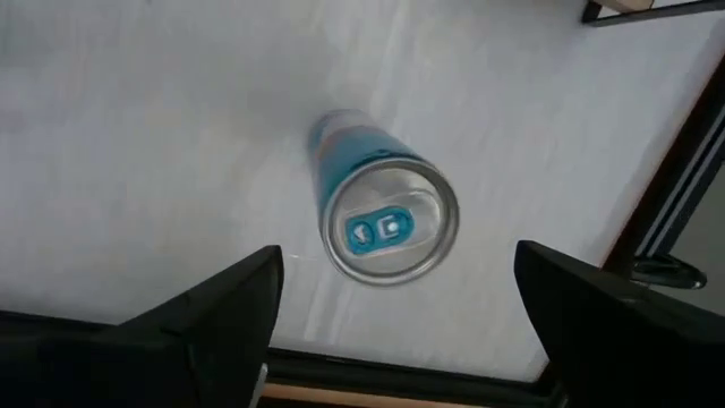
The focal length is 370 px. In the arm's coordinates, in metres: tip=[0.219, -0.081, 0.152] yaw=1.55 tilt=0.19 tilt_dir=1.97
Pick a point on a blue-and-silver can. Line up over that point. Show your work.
Blue-and-silver can: pixel (385, 221)
Spot straight below the gripper: (376, 234)
Error right in the image: about 0.004 m
Error up in the image: about 0.005 m
Image right, in the arm's axes = (cos(yaw), sin(yaw)) = (cos(1.55), sin(1.55)) = (0.021, 1.000)
Image up, in the arm's axes = (-sin(yaw), cos(yaw)) = (-1.000, 0.021)
Move = error right * image right + error up * image up = 0.004 * (0.021, 1.000) + 0.005 * (-1.000, 0.021) = (-0.005, 0.004) m
Goal = tip + move = (0.219, -0.081) + (-0.005, 0.004) = (0.214, -0.077) m
Distance to move = sqrt((-0.005)^2 + 0.004^2) = 0.006 m
Already lined up (within 0.02 m)? 0.006 < 0.02, so yes
